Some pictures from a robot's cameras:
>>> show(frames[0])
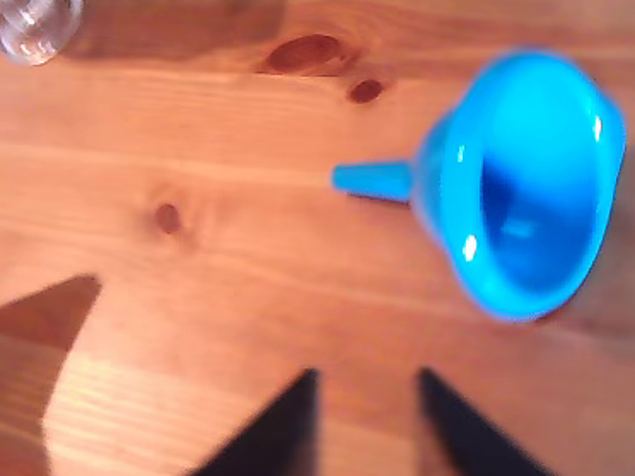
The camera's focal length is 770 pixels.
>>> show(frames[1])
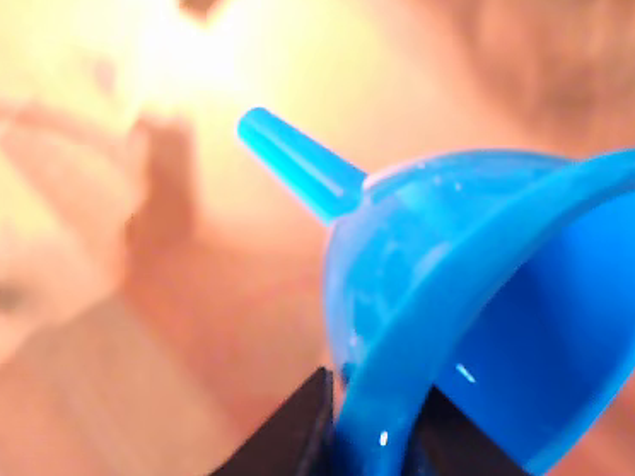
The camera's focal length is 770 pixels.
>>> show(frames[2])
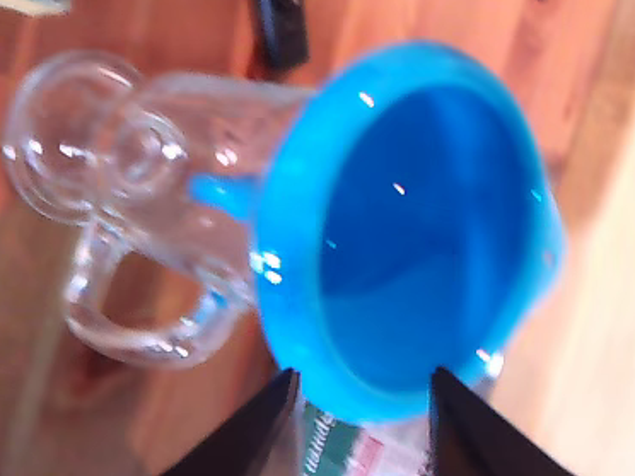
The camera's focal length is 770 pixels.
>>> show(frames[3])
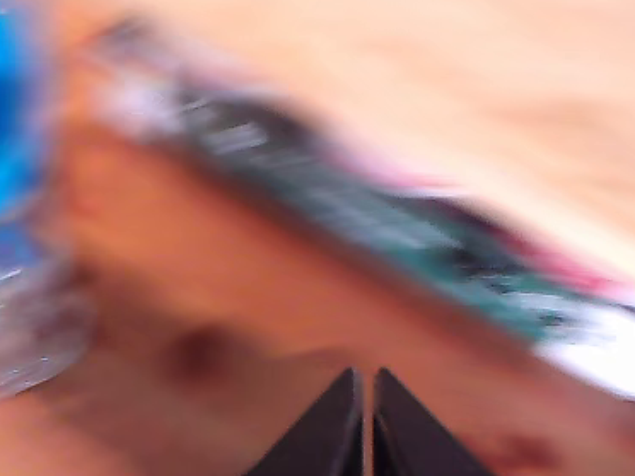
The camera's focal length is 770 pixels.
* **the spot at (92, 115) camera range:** 0.416 metres.
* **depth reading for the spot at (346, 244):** 0.381 metres.
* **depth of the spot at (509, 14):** 0.277 metres.
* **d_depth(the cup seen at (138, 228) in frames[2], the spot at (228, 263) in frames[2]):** 0.029 metres.
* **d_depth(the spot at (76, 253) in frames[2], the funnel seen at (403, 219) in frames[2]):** 0.069 metres.
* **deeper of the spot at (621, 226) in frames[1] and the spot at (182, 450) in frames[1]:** The spot at (182, 450) in frames[1].
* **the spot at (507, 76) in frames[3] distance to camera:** 0.260 metres.
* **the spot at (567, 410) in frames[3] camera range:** 0.342 metres.
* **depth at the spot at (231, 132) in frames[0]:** 0.359 metres.
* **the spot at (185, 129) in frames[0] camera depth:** 0.371 metres.
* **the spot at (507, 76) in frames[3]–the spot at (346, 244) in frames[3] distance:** 0.144 metres.
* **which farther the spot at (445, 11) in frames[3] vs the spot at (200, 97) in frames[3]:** The spot at (200, 97) in frames[3].
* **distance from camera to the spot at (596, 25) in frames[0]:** 0.302 metres.
